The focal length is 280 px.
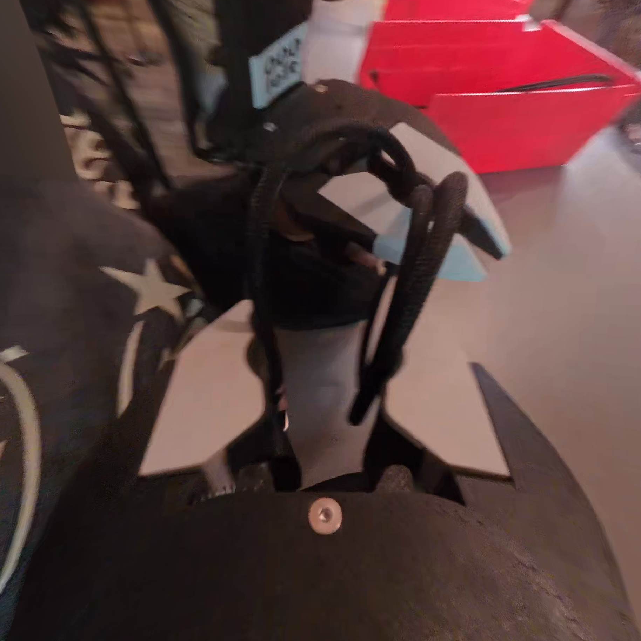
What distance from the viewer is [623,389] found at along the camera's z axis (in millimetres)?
244

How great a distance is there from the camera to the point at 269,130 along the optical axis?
0.160 meters

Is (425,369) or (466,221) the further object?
(466,221)

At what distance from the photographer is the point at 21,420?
0.394ft

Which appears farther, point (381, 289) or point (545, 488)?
point (381, 289)

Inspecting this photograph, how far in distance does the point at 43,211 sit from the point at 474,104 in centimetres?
37.5

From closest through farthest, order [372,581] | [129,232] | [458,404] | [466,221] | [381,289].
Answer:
[372,581], [458,404], [466,221], [129,232], [381,289]

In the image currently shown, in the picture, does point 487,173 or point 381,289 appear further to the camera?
point 487,173

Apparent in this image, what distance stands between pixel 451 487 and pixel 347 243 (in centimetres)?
14.1

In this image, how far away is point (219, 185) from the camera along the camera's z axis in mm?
274

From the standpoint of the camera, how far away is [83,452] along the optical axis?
0.439 ft

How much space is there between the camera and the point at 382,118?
0.519 ft

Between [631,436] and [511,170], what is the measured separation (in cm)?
35.7

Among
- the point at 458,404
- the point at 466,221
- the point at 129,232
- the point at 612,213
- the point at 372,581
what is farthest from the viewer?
the point at 612,213

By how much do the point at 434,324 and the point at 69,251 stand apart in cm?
19.1

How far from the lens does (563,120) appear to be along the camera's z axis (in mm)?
334

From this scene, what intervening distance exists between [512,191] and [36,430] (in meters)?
0.511

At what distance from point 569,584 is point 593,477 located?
0.245 metres

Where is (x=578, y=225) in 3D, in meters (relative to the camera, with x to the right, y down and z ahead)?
(0.325, -0.120, 0.350)

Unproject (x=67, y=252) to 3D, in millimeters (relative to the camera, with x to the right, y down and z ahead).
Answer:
(-137, -37, 156)

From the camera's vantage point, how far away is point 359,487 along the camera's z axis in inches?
7.38

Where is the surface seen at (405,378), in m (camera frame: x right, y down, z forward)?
(0.026, 0.017, 0.084)

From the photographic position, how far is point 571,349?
26.2 cm
